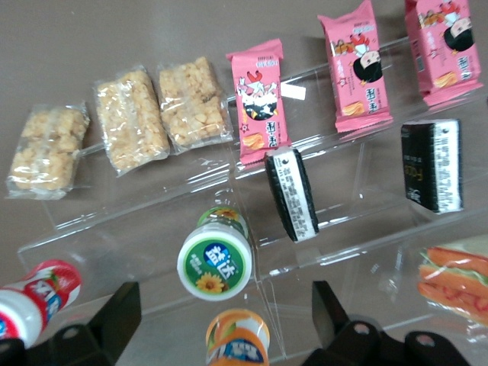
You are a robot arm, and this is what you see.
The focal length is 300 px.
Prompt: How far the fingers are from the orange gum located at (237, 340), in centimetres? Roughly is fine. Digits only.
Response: 7

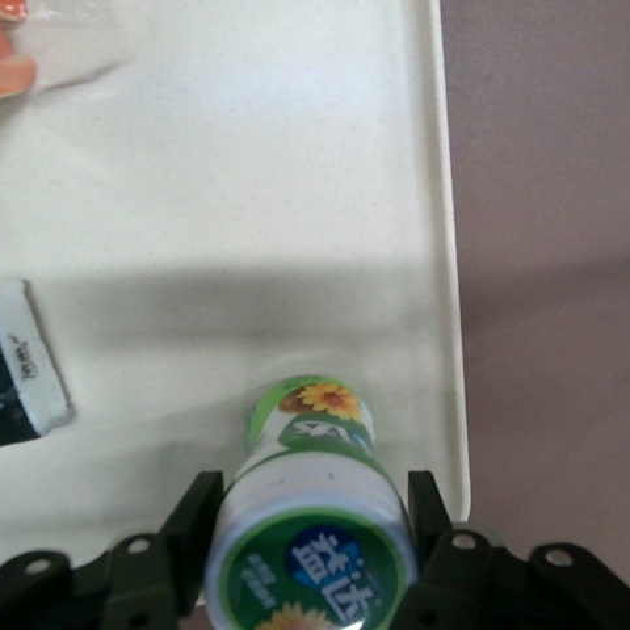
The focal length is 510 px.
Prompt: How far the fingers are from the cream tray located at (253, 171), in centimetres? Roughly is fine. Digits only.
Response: 11

